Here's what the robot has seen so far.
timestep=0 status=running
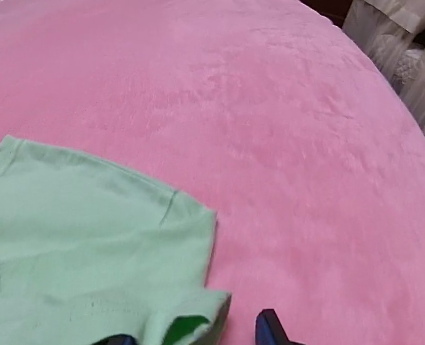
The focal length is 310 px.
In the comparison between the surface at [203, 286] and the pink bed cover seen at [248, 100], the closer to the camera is the surface at [203, 286].
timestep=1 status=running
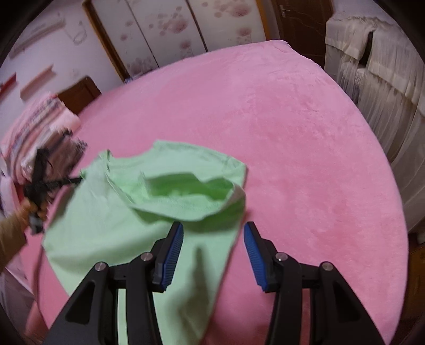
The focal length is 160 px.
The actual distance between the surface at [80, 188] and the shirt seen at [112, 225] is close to 222 mm.
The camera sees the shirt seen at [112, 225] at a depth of 202 mm.
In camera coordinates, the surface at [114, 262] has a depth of 167 mm.
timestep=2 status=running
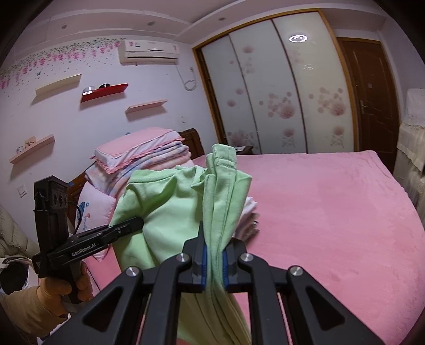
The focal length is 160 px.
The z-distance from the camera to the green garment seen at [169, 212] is 176 mm.
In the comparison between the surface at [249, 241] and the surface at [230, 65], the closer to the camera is the surface at [249, 241].
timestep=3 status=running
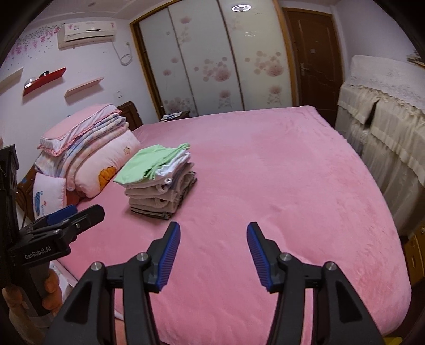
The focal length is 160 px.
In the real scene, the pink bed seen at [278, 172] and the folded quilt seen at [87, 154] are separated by 1075 mm, point to point.
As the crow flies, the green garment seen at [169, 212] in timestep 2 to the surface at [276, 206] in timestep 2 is 701 mm.
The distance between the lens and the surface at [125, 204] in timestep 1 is 215 mm.
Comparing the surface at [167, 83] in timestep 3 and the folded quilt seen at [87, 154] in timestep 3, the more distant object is the surface at [167, 83] in timestep 3.
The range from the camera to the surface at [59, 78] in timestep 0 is 294 mm.
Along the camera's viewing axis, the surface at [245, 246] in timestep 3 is 432 mm out.
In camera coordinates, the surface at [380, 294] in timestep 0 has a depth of 139 mm.
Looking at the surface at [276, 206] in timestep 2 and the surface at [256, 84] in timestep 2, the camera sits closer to the surface at [276, 206] in timestep 2.
